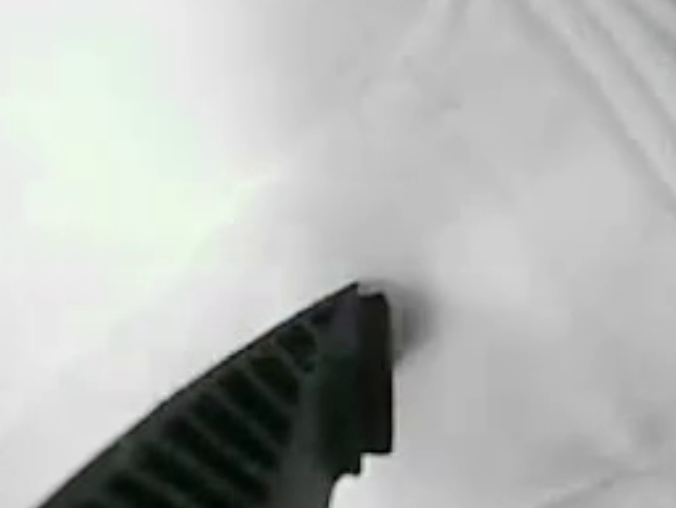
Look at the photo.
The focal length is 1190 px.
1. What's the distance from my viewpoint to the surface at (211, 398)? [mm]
Approximately 113 millimeters.
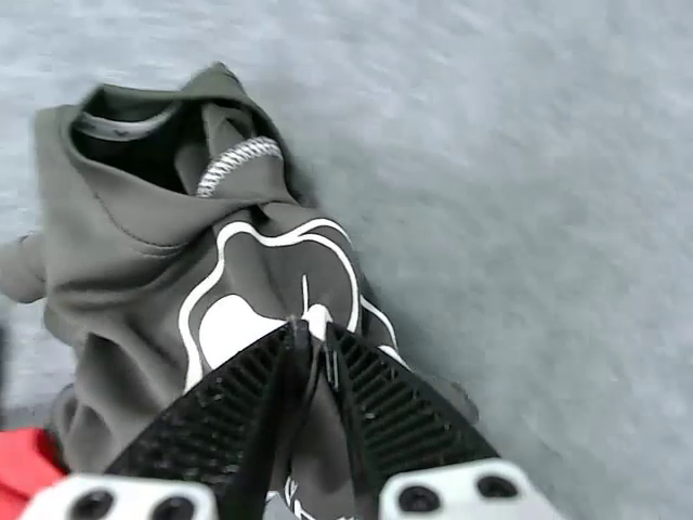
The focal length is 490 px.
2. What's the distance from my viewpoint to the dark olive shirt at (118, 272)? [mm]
Approximately 163 millimeters.
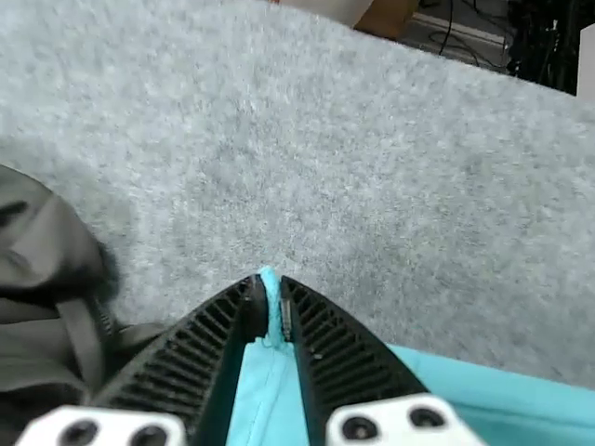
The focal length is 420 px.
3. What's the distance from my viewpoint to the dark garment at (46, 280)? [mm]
Approximately 202 millimeters.
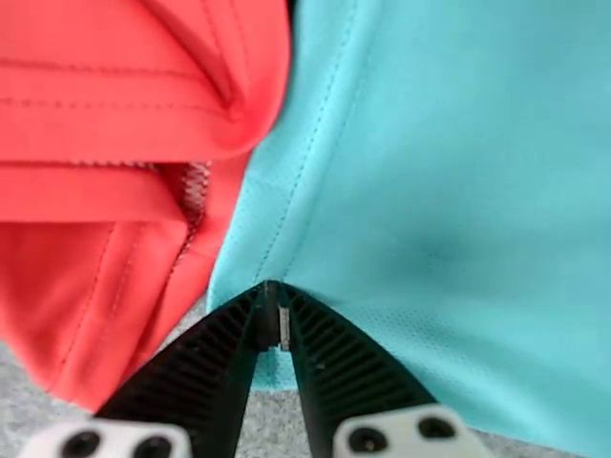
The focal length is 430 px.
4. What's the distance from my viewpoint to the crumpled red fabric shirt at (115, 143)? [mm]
Approximately 84 millimeters.
